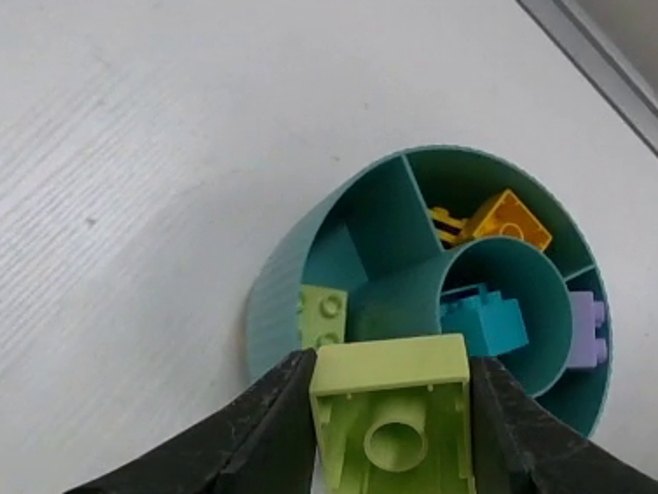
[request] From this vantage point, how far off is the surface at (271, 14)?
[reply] 372 mm
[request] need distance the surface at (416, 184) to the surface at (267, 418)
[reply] 178 mm
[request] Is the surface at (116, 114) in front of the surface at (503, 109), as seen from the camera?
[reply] yes
